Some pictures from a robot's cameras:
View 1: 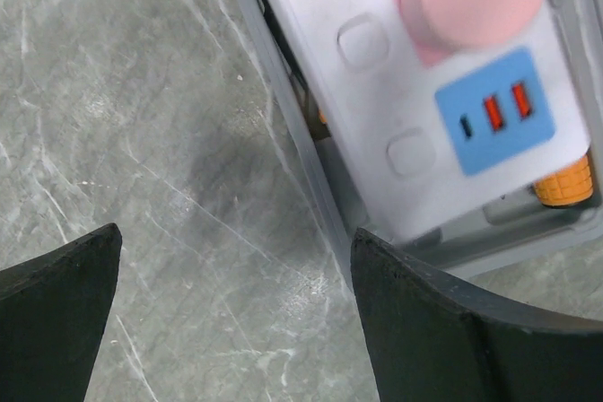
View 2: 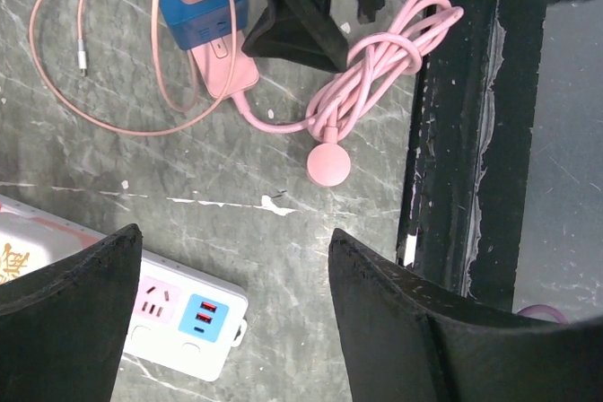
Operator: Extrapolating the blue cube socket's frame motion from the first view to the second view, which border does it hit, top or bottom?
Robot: Bottom.
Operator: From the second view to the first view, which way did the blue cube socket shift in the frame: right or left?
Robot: Right.
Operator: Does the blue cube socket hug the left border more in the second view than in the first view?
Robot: Yes.
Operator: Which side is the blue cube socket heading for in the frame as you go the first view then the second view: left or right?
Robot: Left.
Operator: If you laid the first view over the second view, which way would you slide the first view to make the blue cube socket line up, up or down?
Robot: Down.
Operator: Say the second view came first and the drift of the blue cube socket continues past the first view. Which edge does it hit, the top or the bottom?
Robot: The top.
